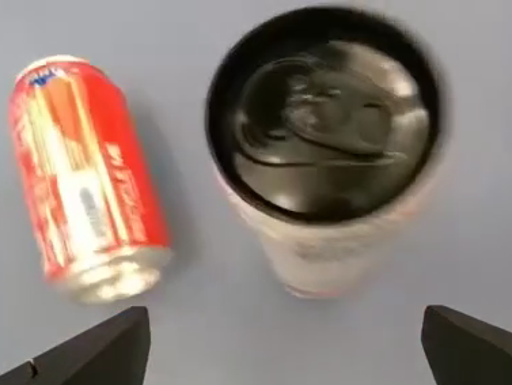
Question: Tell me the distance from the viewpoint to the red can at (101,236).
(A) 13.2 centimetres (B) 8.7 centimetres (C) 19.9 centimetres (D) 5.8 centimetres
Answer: C

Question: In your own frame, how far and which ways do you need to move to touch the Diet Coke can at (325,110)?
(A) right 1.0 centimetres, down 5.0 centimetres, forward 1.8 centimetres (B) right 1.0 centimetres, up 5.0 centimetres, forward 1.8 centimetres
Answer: B

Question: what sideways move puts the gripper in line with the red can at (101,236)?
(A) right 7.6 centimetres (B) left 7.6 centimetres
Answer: B

